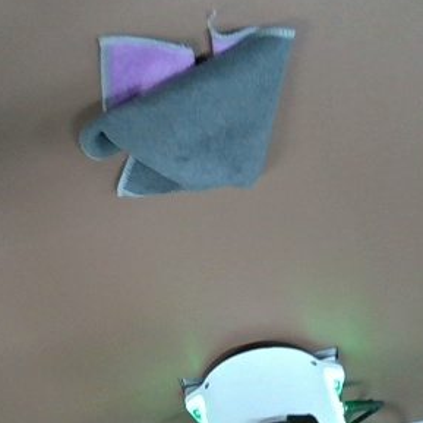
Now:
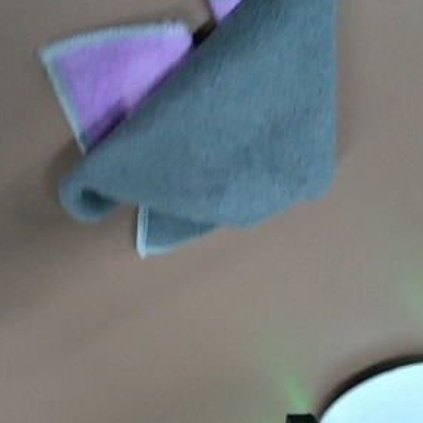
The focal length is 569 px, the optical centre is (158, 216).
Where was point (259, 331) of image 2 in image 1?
[181, 285]
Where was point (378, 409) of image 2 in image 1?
[251, 372]
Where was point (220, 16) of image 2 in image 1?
[215, 51]
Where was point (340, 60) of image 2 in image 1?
[282, 103]
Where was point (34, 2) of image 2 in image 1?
[107, 7]
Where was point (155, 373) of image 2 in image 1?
[97, 297]
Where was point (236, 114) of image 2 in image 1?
[208, 114]
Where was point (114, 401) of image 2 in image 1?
[60, 311]
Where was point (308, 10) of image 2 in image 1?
[267, 63]
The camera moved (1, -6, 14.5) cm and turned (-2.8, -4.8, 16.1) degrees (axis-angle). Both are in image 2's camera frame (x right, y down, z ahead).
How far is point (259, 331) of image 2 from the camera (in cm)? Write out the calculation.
Match in image 1: (181, 285)
Lens distortion: small
Corrected for the turn = (181, 285) rotated by (2.8, 4.8, -16.1) degrees = (243, 242)
Shift in y = 242 - 331 = -89 px
Pixels from centre = 242 - 216 = 26 px
Depth = (focal length * move down - pixels from centre * move ahead) / shift = (569 * (-6) - 26 * 14.5) / (-89) = (-3414 - 377) / (-89) = -3791 / (-89) = 42.6 cm
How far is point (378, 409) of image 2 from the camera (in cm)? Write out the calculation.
Match in image 1: (251, 372)
Lens distortion: small
Corrected for the turn = (251, 372) rotated by (2.8, 4.8, -16.1) degrees = (335, 307)
Shift in y = 307 - 409 = -102 px
Pixels from centre = 307 - 216 = 91 px
Depth = (focal length * move down - pixels from centre * move ahead) / shift = (569 * (-6) - 91 * 14.5) / (-102) = (-3414 - 1319.5) / (-102) = -4733.5 / (-102) = 46.4 cm
